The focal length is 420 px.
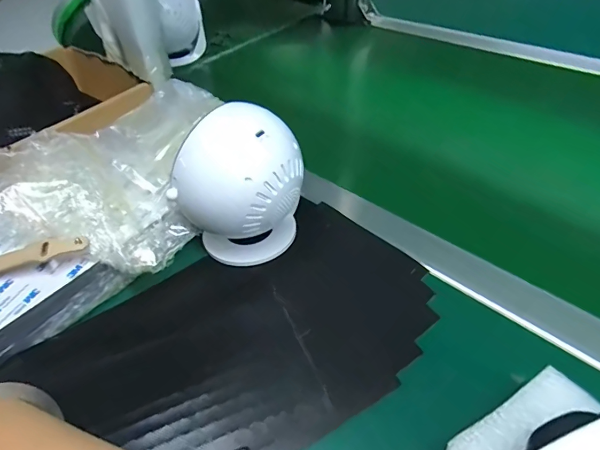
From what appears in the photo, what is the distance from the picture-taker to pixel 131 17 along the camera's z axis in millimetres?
469

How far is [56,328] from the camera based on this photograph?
1.033 feet

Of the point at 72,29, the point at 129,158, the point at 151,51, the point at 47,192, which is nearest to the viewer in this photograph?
the point at 47,192

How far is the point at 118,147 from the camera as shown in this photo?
393mm

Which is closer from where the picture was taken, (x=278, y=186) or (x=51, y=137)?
(x=278, y=186)

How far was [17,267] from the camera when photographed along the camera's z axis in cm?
30.6

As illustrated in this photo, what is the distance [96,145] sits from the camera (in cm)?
38.4

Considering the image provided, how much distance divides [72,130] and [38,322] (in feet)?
0.600

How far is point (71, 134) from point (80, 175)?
0.184 feet

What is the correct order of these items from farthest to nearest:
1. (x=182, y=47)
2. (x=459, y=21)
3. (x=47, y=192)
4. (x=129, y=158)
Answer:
(x=459, y=21), (x=182, y=47), (x=129, y=158), (x=47, y=192)

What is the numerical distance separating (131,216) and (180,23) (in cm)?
46.8

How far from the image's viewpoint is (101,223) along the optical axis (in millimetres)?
324

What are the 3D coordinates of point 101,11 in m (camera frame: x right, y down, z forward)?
(-0.251, -0.269, 0.507)

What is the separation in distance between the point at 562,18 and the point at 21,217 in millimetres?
1099

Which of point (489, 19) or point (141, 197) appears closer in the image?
point (141, 197)

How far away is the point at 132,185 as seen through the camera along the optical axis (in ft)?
1.224

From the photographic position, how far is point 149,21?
49.3 cm

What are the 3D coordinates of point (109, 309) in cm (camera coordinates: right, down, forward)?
(-16.1, 7.1, 33.9)

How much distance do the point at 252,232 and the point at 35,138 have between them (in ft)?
0.732

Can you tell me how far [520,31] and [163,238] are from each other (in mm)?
934

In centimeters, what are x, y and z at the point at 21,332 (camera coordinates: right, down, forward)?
(-20.7, 8.0, 29.3)

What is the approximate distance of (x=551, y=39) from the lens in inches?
38.89

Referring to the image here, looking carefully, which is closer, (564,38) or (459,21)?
(459,21)
